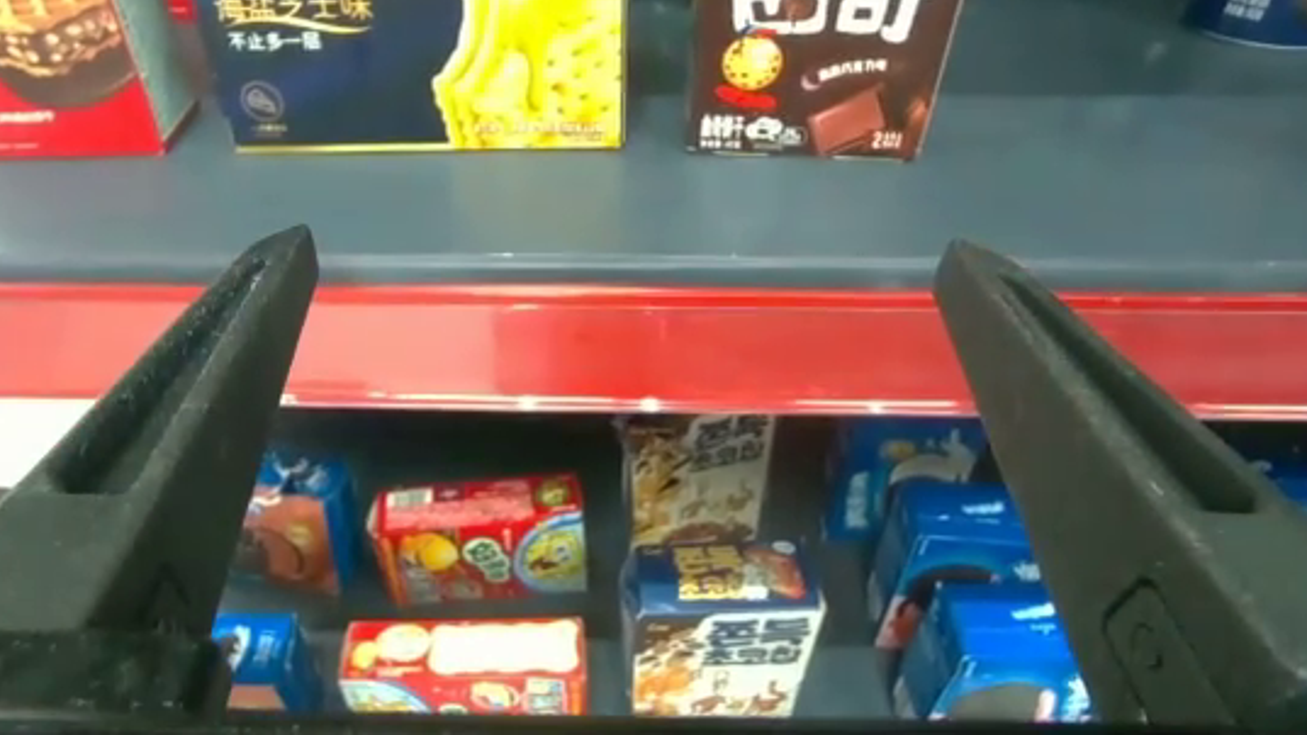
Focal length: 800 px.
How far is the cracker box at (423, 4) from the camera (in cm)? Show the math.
True size ≈ 16.1 cm
Opposite edges: (198, 4), (629, 4)
Size in pixels = 629 - 198 = 431 px
Distance from the camera = focal length * true size / size in pixels = 800 * 16.1 / 431 = 29.9 cm
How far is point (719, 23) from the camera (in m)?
0.29
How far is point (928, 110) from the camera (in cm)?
30.6
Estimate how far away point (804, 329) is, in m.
0.26
